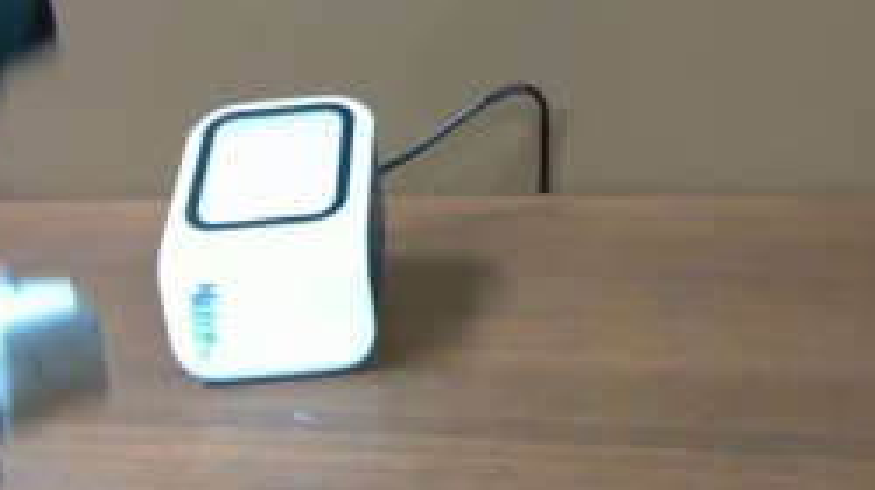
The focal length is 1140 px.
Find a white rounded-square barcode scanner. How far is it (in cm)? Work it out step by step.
Position in the image: (274, 236)
Opposite edges: (162, 239), (383, 239)
Span in the image = 383 - 162 = 221 px
True span ≈ 9.4 cm
Distance = focal length × true span / span in the image = 1140 × 9.4 / 221 = 48.5 cm
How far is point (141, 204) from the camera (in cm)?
68.9
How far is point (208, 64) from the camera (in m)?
0.656
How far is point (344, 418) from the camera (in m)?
0.462
